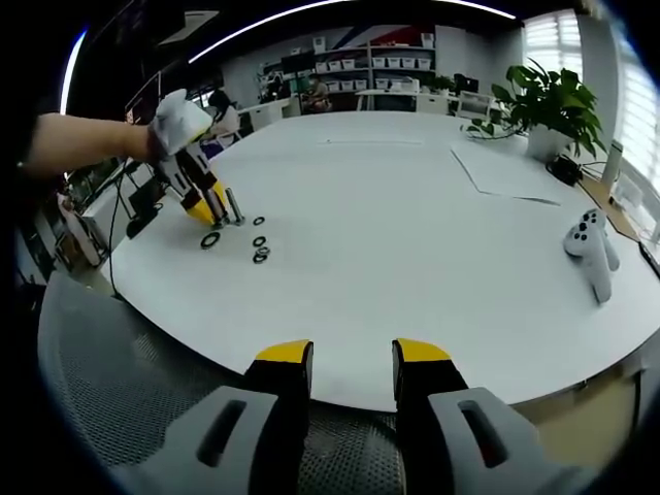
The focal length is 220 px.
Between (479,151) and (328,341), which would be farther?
(479,151)

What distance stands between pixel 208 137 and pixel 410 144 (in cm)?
231.4

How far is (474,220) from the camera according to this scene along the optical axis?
0.847ft

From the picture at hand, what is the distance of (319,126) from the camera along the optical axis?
0.759 m

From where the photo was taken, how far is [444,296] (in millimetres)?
184

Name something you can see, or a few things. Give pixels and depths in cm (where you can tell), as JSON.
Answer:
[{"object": "potted plant", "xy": [552, 98]}, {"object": "white round table", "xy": [392, 268], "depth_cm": 21.7}, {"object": "grey mesh chair", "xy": [103, 371]}, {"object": "paper sheet", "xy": [505, 170], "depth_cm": 37.3}, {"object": "white game controller", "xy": [589, 250]}]

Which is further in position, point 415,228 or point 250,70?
point 250,70

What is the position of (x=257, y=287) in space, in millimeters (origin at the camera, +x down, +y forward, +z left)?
(44, 217, 91)

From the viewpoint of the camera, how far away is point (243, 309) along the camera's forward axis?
0.197 m

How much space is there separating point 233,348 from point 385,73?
5437 mm

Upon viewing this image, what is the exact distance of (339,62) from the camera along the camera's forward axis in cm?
376.9

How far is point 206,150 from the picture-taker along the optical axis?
1.742m

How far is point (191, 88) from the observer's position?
10.908ft

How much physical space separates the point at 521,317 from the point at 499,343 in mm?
42

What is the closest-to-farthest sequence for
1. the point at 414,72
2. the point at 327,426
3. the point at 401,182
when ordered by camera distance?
1. the point at 327,426
2. the point at 401,182
3. the point at 414,72

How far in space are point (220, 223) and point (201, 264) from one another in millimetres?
86

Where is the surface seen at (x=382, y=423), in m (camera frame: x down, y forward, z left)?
(0.124, 0.112, -0.028)

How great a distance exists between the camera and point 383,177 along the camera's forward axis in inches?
14.38
